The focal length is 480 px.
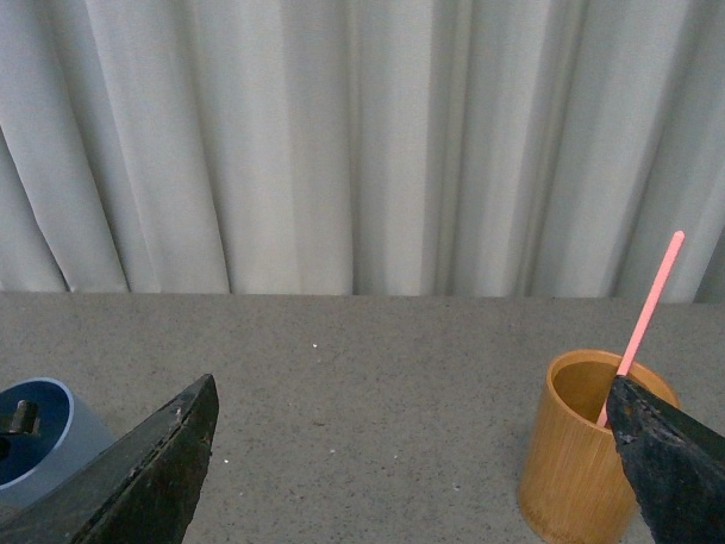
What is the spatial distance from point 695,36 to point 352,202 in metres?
0.424

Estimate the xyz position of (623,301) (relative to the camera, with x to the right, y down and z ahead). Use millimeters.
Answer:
(354, 40, 637)

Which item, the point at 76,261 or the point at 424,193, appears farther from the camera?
the point at 76,261

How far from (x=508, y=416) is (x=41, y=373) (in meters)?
0.499

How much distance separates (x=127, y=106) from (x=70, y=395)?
1.072ft

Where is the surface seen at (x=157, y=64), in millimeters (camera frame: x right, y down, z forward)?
(-216, -219, 501)

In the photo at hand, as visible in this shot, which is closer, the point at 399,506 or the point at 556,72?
the point at 399,506

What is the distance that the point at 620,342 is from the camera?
558mm

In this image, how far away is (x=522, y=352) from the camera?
543 mm

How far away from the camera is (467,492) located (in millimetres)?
386

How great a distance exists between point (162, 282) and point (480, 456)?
1.524ft

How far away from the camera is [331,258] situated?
0.629m

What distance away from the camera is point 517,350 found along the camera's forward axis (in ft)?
1.787

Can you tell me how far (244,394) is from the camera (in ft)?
1.586

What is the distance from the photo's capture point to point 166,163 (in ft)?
1.811

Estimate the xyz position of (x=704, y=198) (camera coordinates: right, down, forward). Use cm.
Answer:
(41.8, -9.0, 57.3)

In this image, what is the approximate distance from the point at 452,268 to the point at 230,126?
34.6cm

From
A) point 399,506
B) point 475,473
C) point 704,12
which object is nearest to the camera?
point 399,506

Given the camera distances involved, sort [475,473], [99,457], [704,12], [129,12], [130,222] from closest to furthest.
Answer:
[99,457]
[475,473]
[129,12]
[704,12]
[130,222]

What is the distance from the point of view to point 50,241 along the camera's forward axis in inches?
23.77

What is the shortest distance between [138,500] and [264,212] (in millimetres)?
546

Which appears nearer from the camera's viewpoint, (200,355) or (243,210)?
(200,355)

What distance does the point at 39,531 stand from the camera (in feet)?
0.196
